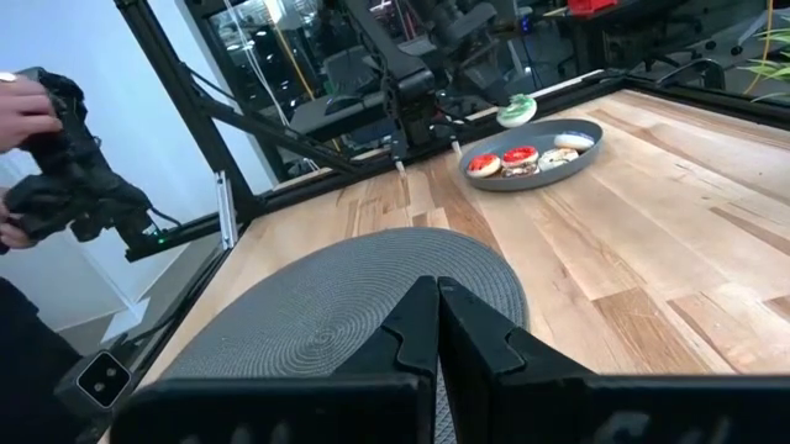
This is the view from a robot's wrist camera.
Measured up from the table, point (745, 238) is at zero millimetres.
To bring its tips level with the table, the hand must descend one hundred sixty millimetres.
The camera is two hundred twenty-six millimetres above the table.
